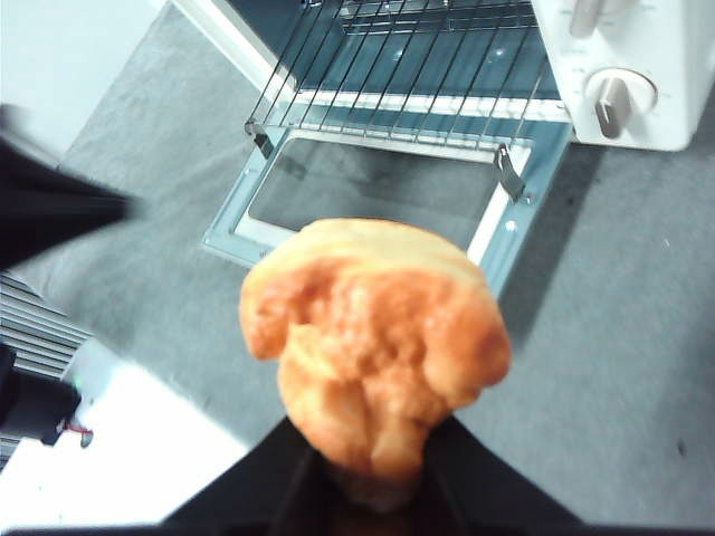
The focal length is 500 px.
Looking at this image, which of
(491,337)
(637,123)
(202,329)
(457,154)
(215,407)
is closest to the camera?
(491,337)

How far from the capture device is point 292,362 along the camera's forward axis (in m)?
0.083

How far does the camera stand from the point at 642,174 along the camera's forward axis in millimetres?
334

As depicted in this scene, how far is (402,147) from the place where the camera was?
0.427 m

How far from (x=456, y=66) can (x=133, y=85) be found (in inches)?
22.72

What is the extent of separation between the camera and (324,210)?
0.469 m

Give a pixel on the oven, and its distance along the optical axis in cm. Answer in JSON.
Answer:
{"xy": [637, 78], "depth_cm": 25.9}

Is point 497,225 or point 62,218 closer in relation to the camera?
point 62,218

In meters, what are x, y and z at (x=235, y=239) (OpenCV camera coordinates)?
(-0.118, -0.024, 0.451)

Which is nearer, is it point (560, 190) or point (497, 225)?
point (497, 225)

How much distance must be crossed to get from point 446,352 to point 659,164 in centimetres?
32.0

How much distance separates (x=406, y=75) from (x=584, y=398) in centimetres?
30.3

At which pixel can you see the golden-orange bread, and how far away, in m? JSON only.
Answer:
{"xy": [374, 336], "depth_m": 0.078}

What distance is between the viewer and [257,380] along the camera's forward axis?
422 mm

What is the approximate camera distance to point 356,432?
7.9cm

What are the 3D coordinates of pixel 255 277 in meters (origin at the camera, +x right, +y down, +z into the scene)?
(-0.019, 0.002, 0.087)

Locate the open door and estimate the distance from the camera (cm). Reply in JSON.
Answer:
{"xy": [380, 190], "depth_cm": 44.4}

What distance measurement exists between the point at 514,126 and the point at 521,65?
73mm

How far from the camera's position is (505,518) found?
0.219ft

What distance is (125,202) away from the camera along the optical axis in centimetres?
22.7
